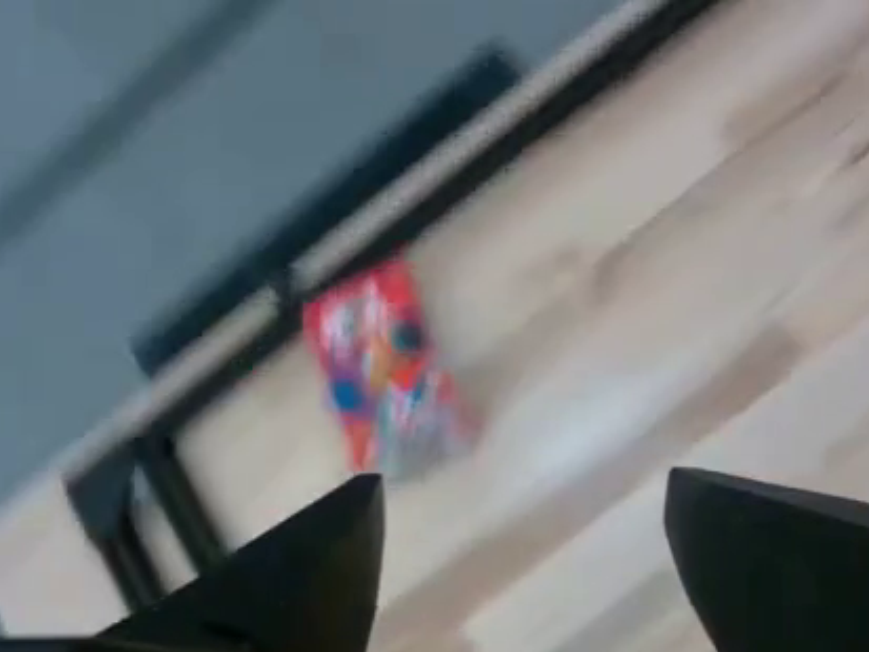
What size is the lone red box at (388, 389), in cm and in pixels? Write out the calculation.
Physical span ≈ 13.4 cm
Opposite edges: (346, 280), (420, 470)
Apparent span = √((420 - 346)² + (470 - 280)²) = 204 px
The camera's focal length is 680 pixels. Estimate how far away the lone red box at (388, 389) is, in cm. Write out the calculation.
Depth = focal length · physical span / apparent span = 680 · 13.4 / 204 = 44.7 cm
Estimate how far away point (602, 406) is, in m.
0.435
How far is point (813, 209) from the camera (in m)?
0.435
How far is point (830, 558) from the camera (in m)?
0.068
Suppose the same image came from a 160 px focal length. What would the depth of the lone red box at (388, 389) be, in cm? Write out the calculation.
Depth = focal length · physical span / apparent span = 160 · 13.4 / 204 = 10.5 cm
